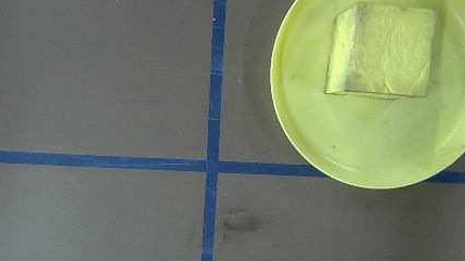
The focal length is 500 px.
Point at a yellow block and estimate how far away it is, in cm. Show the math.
Location: (382, 52)
Edge pixels: (332, 46), (431, 56)
Size in the image = √((431 - 332)² + (56 - 46)²) = 100 px
Physical size ≈ 7.4 cm
Distance = focal length · physical size / size in the image = 500 · 7.4 / 100 = 37.0 cm
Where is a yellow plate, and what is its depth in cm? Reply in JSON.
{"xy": [309, 116], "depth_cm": 41.7}
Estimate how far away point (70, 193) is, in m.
0.42
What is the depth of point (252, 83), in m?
0.41
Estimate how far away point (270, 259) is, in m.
0.43
